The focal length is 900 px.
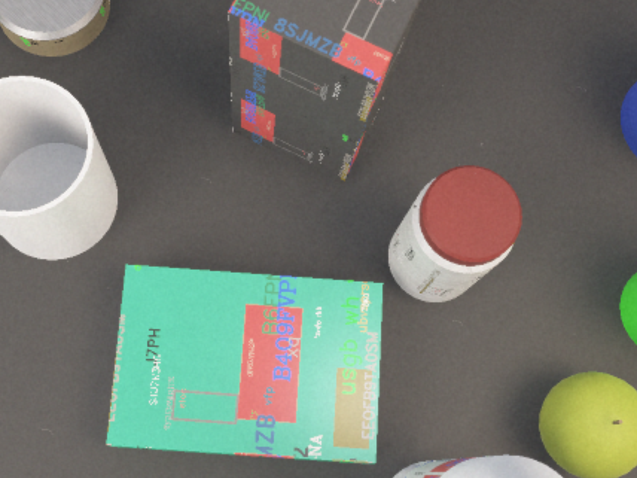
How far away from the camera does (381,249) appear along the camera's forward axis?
660 mm

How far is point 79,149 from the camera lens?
0.657m

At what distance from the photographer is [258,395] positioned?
0.593m

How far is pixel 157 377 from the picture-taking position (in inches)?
23.23

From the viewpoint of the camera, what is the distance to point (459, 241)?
53.8cm

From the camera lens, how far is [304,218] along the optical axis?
66.1 centimetres

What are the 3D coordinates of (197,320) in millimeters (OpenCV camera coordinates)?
(-81, 55, 602)

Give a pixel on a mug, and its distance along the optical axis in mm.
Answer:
(27,166), 650 mm

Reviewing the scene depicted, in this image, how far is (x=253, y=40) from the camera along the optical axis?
51.9 centimetres

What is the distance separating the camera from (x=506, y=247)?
0.540 metres

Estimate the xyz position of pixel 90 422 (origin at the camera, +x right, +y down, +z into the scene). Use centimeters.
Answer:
(-15.7, 12.6, 61.2)
